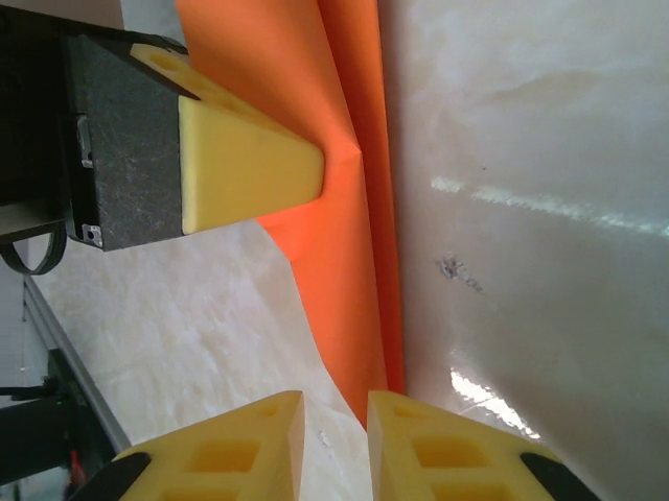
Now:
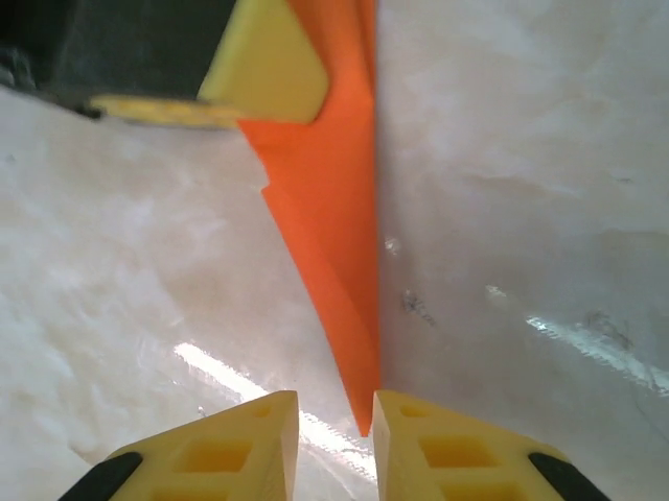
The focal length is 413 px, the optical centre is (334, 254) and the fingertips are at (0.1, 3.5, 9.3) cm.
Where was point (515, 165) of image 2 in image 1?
[544, 59]
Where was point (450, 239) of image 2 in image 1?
[480, 180]
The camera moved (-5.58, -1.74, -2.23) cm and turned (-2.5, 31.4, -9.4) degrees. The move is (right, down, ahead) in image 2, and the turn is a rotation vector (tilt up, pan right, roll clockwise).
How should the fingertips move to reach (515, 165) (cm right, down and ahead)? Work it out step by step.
In image 1: (544, 59)
Lens distortion: small
Without the rotation = (544, 59) rotated by (2.5, -31.4, 9.4) degrees = (331, 78)
Disparity in x = 331 − 515 = -184 px
Pixels from centre = 331 − 334 = -3 px
Depth = (focal length × move right − pixels from centre × move ahead) / disparity = (413 × (-5.58) − (-3) × (-2.23)) / (-184) = (-2304.54 − 6.69) / (-184) = -2311.23 / (-184) = 12.6 cm
Right of the camera = (x − centre x) × depth / focal length = (515 − 334) × 12.6 / 413 = 5.5 cm
Down from the camera = (y − centre y) × depth / focal length = (165 − 254) × 12.6 / 413 = -2.7 cm
From the fingertips = (right, down, depth) − fingertips = (5.5, -2.7, 12.6) − (0.1, 3.5, 9.3) = (5.4, -6.2, 3.3) cm
Would closing now pinch that exact spot? no
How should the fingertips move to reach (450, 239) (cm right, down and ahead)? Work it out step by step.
In image 1: (480, 180)
Lens distortion: small
Without the rotation = (480, 180) rotated by (2.5, -31.4, 9.4) degrees = (259, 170)
Disparity in x = 259 − 450 = -191 px
Pixels from centre = 259 − 334 = -75 px
Depth = (focal length × move right − pixels from centre × move ahead) / disparity = (413 × (-5.58) − (-75) × (-2.23)) / (-191) = (-2304.54 − 167.25) / (-191) = -2471.79 / (-191) = 12.9 cm
Right of the camera = (x − centre x) × depth / focal length = (450 − 334) × 12.9 / 413 = 3.6 cm
Down from the camera = (y − centre y) × depth / focal length = (239 − 254) × 12.9 / 413 = -0.5 cm
From the fingertips = (right, down, depth) − fingertips = (3.6, -0.5, 12.9) − (0.1, 3.5, 9.3) = (3.5, -4.0, 3.6) cm
Would closing now pinch that exact spot? no
